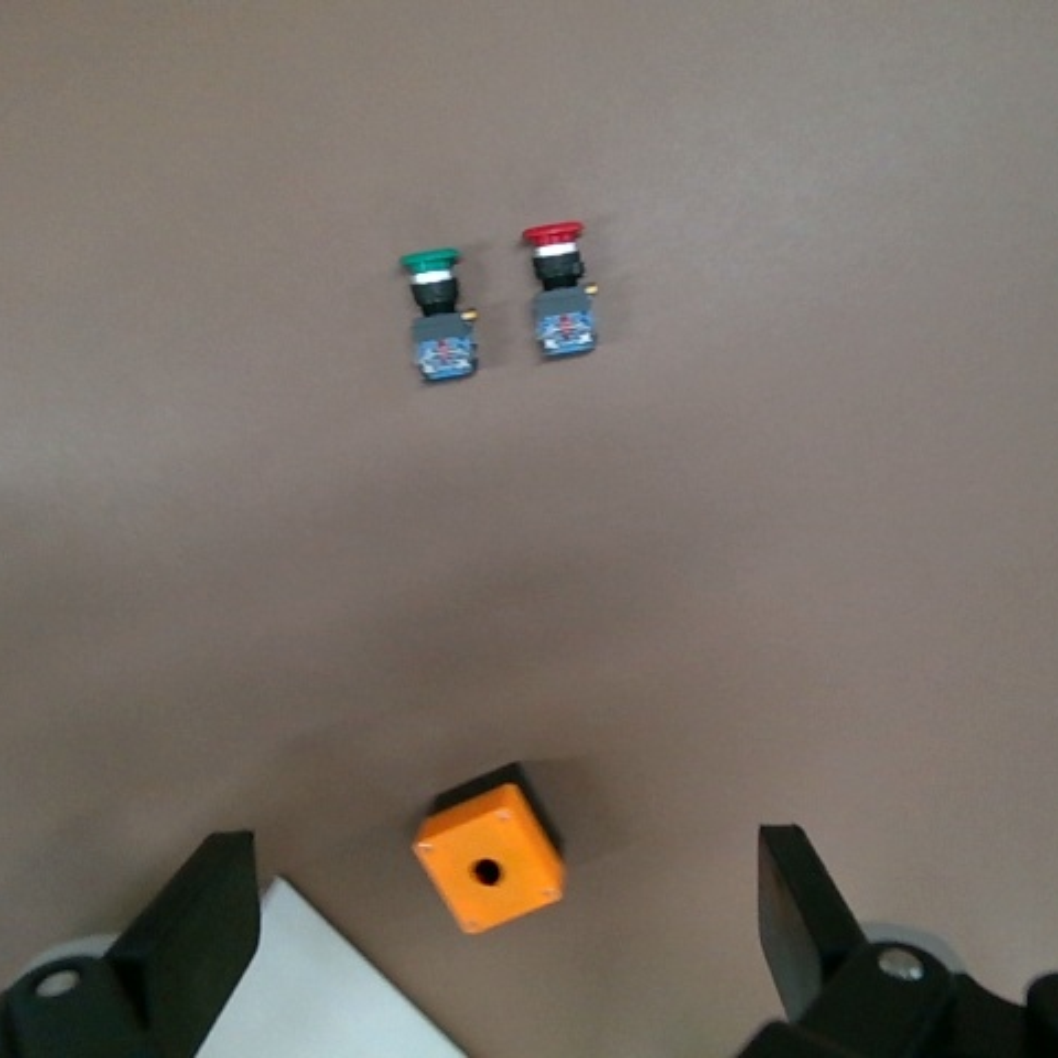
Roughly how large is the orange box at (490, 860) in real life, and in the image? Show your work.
Actual size ≈ 8.6 cm
Edge pixels: (462, 803), (518, 915)
Size in pixels = √((518 - 462)² + (915 - 803)²) = 125 px
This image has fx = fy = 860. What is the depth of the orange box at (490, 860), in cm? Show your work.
Distance from the camera = focal length · actual size / size in pixels = 860 · 8.6 / 125 = 59.2 cm
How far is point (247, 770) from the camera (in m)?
0.641
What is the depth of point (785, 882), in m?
0.136
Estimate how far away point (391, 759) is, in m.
0.631
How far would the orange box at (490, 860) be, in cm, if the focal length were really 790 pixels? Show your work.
Distance from the camera = focal length · actual size / size in pixels = 790 · 8.6 / 125 = 54.4 cm
